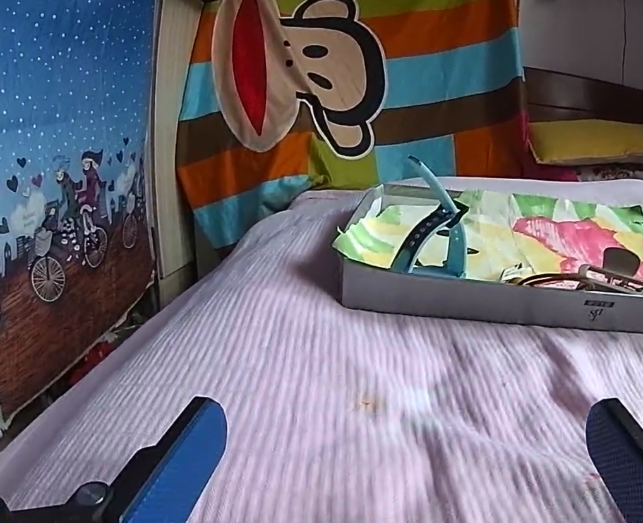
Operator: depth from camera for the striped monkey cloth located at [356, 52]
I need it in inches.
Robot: Its depth is about 60.6 inches.
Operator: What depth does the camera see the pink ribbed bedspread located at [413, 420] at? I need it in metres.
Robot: Its depth is about 0.190 metres.
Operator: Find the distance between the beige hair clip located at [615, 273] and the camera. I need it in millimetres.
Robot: Around 280 millimetres.
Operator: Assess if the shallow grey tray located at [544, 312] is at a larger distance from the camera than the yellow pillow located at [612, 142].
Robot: No.
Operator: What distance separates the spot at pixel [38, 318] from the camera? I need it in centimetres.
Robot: 73.7 centimetres from the camera.
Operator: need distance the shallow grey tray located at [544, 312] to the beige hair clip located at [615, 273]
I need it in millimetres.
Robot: approx 81 millimetres
